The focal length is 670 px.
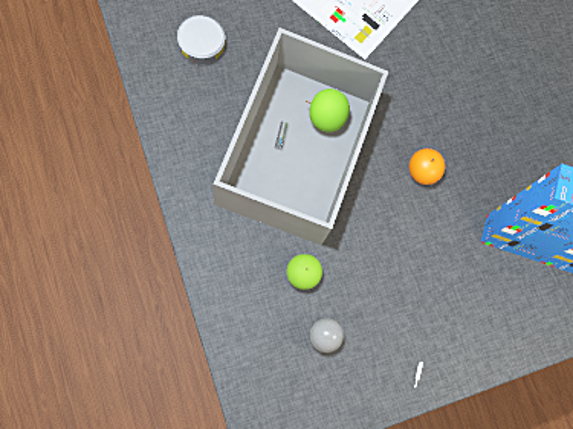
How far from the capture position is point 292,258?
1.138m

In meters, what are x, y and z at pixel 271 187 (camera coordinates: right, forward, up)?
(-0.026, 1.200, 0.049)

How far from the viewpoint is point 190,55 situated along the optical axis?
122.3 centimetres

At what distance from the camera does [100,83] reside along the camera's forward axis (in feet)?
6.371

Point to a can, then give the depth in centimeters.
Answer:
(200, 40), 122.7 centimeters

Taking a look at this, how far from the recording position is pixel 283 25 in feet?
4.232

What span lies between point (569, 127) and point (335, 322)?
622 millimetres

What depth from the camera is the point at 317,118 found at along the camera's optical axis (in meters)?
1.184

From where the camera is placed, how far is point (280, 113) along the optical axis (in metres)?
1.239

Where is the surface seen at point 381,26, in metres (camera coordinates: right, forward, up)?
(0.185, 1.309, 0.366)

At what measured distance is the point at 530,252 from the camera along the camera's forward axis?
1177 millimetres

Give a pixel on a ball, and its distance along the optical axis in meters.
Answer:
(326, 335), 1.086 meters

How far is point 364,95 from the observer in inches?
48.98
